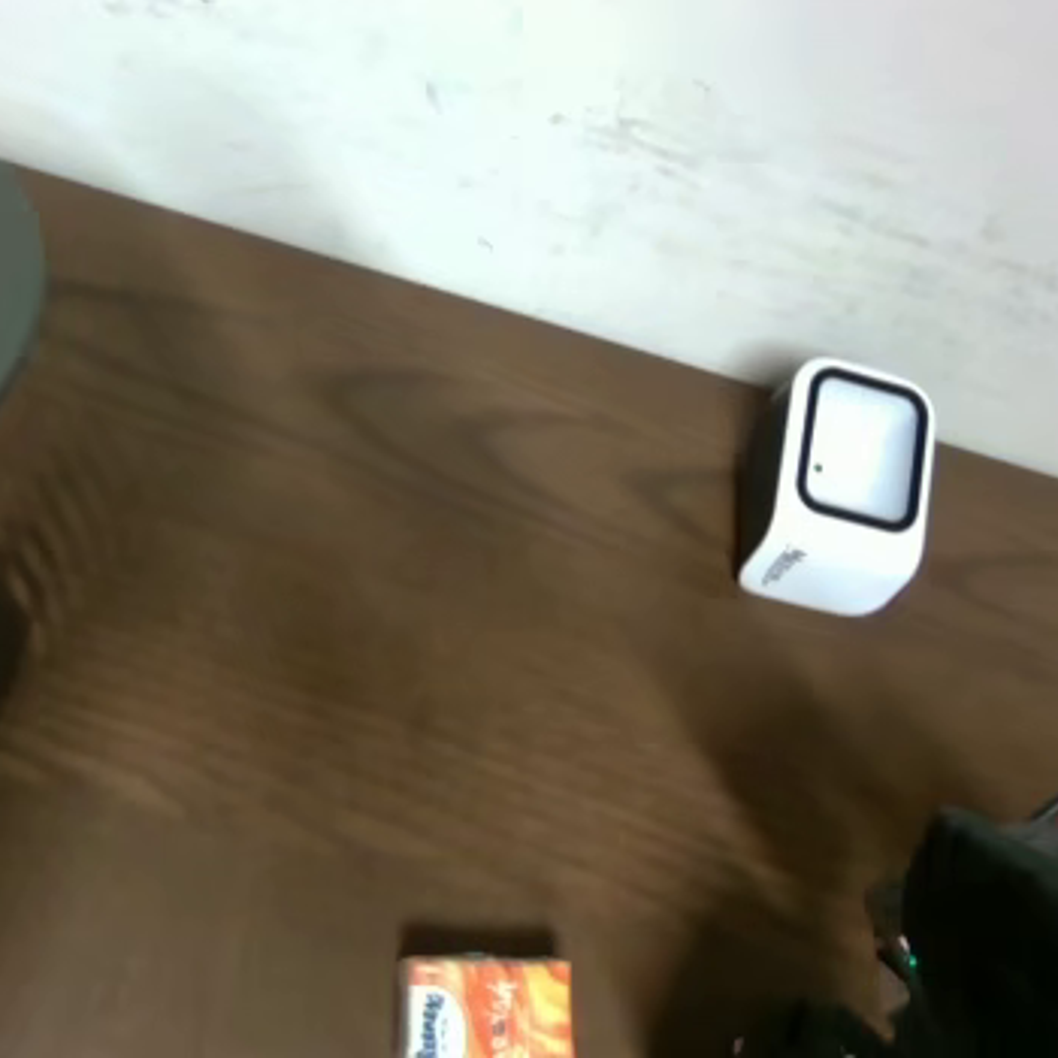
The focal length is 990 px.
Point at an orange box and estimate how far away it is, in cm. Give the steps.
Location: (491, 1011)
Edge pixels: (403, 1008), (569, 1008)
Apparent span = 569 − 403 = 166 px
Physical span ≈ 7.1 cm
Depth = focal length × physical span / apparent span = 990 × 7.1 / 166 = 42.3 cm
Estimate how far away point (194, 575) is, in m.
0.50
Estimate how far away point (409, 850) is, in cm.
45.9
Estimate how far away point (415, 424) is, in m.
0.58
